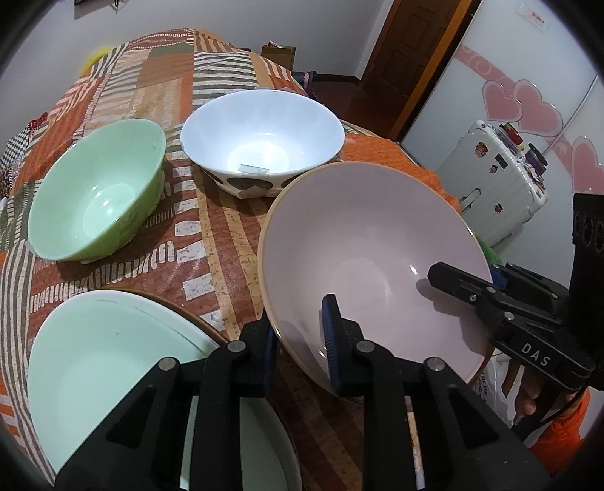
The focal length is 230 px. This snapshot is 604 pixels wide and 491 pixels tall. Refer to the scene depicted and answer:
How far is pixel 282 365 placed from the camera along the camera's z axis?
0.383ft

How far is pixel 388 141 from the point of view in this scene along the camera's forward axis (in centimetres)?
24.0

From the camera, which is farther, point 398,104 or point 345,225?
point 398,104

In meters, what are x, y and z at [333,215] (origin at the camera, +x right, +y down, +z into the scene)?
(0.021, -0.020, 0.157)

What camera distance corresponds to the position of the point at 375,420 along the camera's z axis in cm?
4.5

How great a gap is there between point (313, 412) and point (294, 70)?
208.3 centimetres

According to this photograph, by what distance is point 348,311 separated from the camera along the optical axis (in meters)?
0.148

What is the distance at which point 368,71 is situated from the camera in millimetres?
1698

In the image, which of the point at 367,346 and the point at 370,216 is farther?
the point at 370,216

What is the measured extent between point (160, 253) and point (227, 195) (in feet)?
0.243

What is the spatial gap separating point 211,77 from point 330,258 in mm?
387

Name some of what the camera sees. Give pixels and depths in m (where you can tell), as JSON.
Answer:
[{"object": "green bowl", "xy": [98, 193]}, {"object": "white bowl", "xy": [262, 140], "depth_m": 0.230}, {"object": "pale green plate", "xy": [113, 363]}, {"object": "large pink bowl", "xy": [370, 242], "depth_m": 0.173}, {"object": "patchwork blanket", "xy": [211, 242], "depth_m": 0.145}]

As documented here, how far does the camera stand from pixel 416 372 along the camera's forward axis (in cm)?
6.5

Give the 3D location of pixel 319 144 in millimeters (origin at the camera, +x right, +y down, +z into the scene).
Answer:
(16, -92, 202)

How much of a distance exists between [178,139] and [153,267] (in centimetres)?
15.3

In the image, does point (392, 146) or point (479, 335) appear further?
point (392, 146)

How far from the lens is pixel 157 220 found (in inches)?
6.00

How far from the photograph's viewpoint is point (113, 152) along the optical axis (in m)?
0.151
